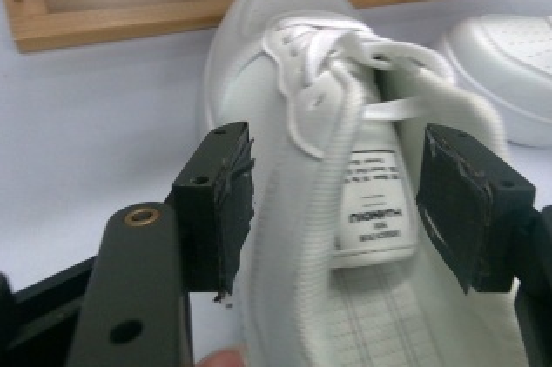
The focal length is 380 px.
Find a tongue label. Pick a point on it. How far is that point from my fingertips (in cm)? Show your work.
Where the fingertips would meet: pixel (347, 165), depth ≈ 11.2 cm
Tongue label: pixel (376, 232), depth ≈ 14.3 cm
Forward = object depth − fingertip depth = 14.3 − 11.2 = 3.1 cm
Right of the fingertips ≈ 1.4 cm
Down from the fingertips ≈ 2.6 cm
Total distance = √(forward² + right² + down²) = √(3.1² + 1.4² + 2.6²) = 4.3 cm
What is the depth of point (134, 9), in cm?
24.6
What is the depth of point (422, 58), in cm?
14.2
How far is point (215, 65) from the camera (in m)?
0.194
